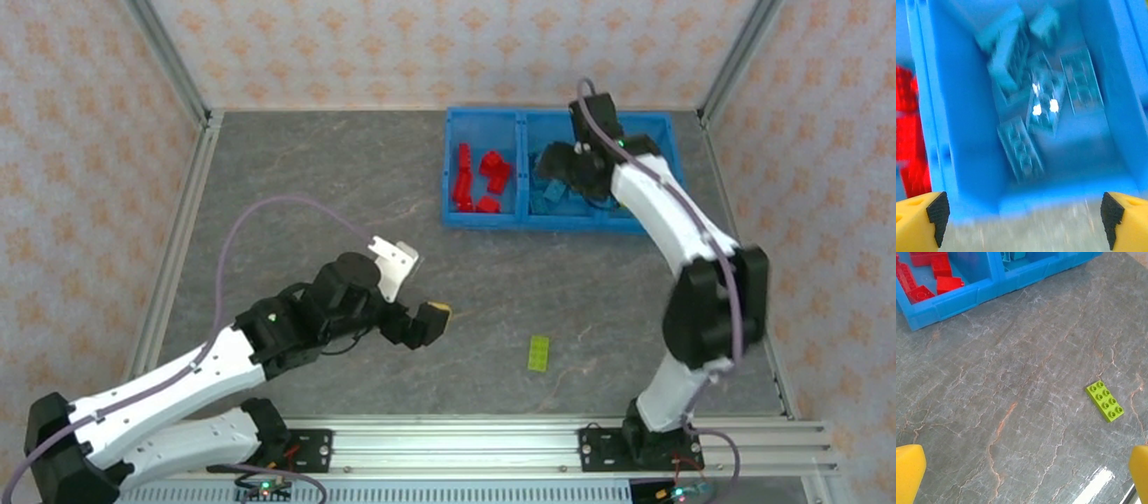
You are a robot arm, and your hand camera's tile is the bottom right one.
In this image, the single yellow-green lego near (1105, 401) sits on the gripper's right.
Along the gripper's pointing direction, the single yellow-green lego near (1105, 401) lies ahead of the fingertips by 20.9 centimetres.
